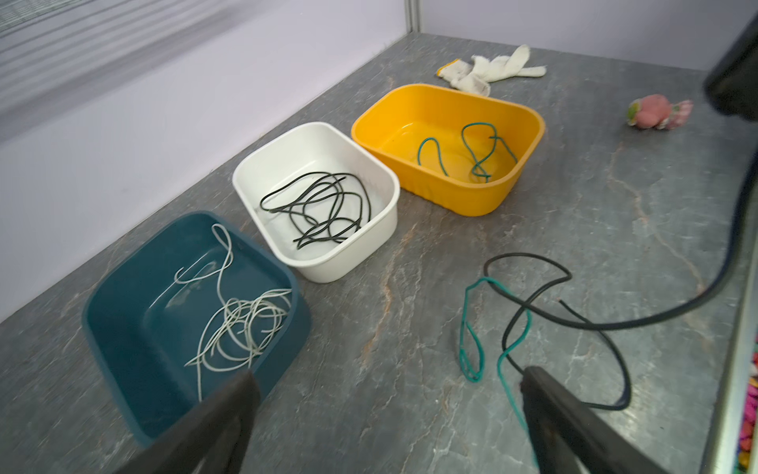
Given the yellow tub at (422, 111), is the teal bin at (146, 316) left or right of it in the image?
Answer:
left
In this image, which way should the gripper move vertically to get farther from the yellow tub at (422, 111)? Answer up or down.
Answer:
down
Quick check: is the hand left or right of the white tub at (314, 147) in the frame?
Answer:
right
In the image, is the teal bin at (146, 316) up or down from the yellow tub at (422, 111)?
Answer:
down
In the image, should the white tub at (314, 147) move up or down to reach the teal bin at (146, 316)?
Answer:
down
